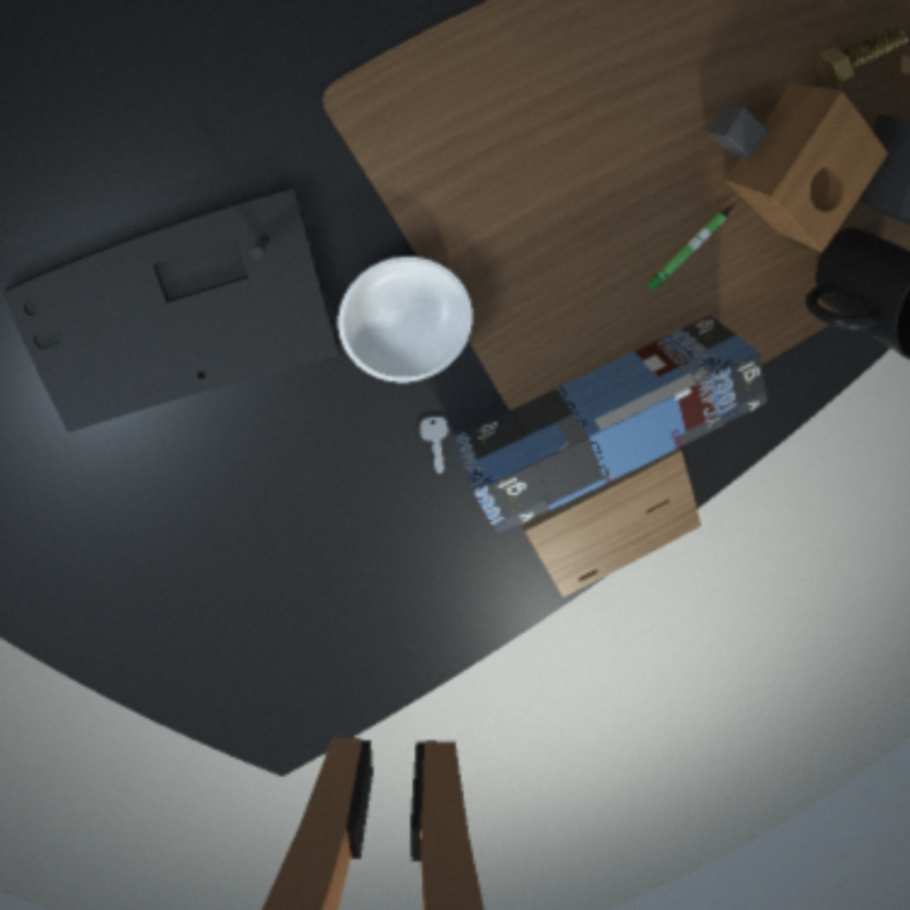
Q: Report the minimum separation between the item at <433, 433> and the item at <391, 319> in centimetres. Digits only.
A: 4.7
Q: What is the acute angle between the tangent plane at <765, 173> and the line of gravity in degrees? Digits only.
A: 0
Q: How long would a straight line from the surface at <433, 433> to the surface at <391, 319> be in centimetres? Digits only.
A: 9.5
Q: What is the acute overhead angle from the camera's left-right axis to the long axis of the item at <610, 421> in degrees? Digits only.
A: 24
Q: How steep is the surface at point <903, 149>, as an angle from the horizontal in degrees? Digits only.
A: 90
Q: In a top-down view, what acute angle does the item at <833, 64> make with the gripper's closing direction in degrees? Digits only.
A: 33
